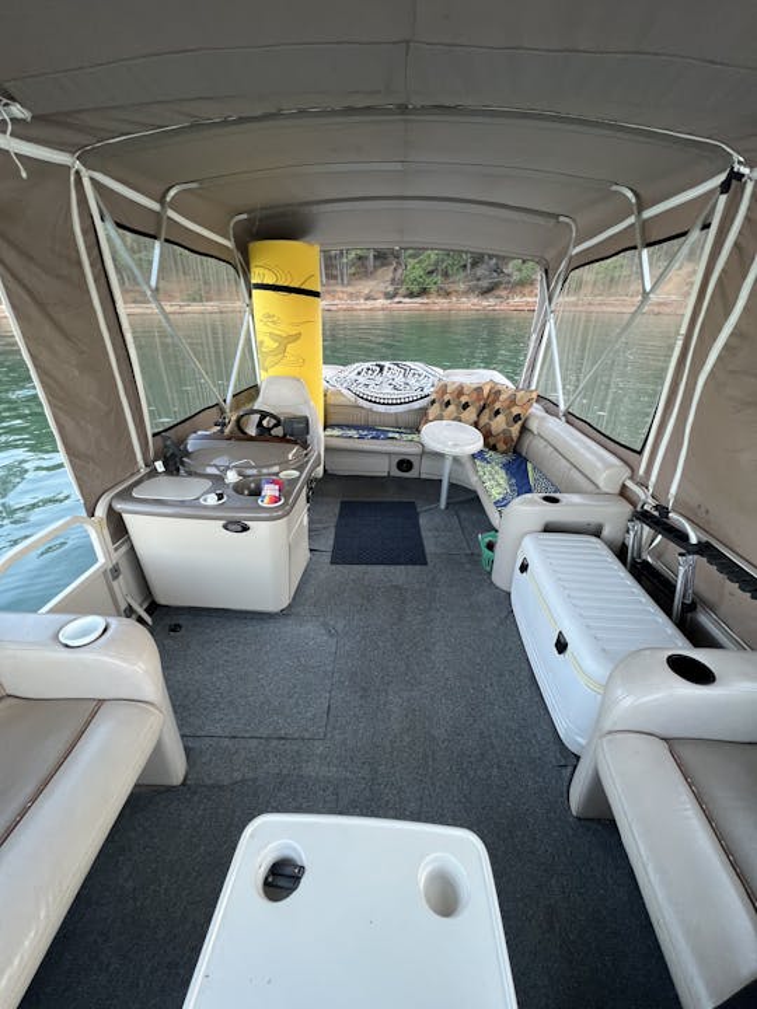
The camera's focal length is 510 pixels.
Ignore everything else; how wide is the yellow cylindrical cover (metres)? Answer: 0.42
Measure longest side of the patterned throw pillow at pixel (457, 402). Measure in metres. Answer: 0.55
Along the viewing direction, how far away is the yellow cylindrical cover (metres)? Answer: 3.12
The storage compartment lid at pixel (593, 603) or the patterned throw pillow at pixel (457, 402): which one is nearer the camera? Answer: storage compartment lid
